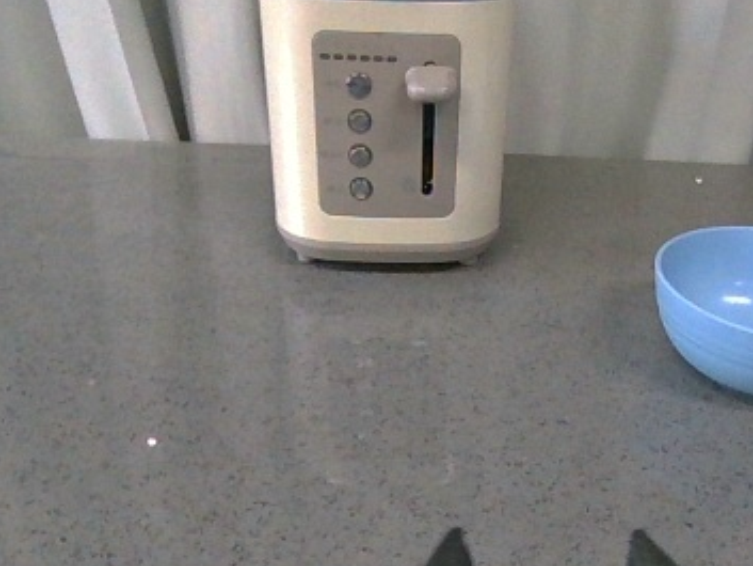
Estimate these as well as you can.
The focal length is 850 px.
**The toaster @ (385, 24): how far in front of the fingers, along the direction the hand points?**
436 mm

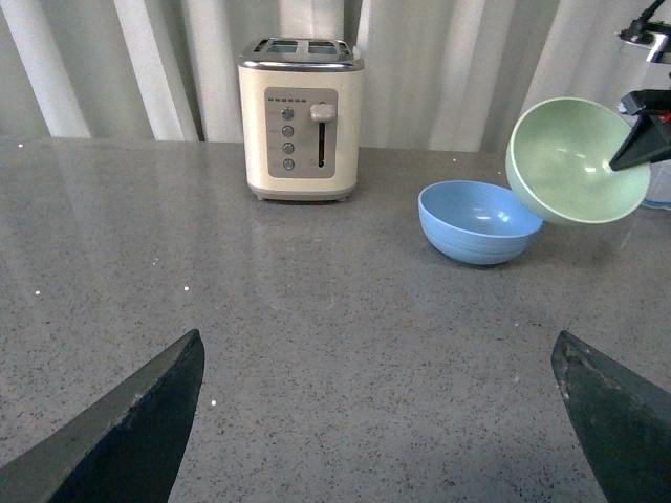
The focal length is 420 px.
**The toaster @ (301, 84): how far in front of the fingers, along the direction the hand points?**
438 mm

